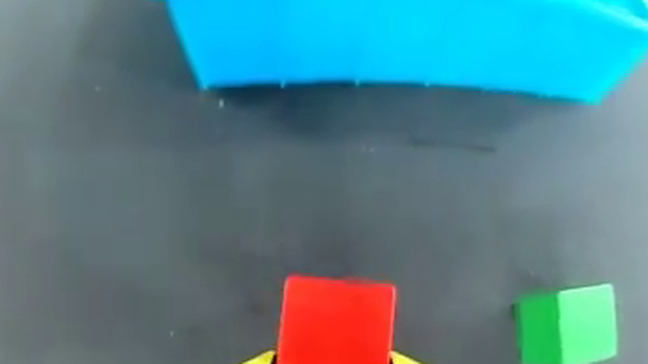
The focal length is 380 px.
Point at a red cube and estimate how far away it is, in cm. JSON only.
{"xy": [334, 332], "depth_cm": 11.1}
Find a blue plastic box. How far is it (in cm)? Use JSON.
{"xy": [388, 45], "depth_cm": 14.3}
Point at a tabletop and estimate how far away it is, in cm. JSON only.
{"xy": [68, 314], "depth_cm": 13.0}
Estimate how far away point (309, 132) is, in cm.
16.0
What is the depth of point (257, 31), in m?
0.130
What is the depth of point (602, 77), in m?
0.150
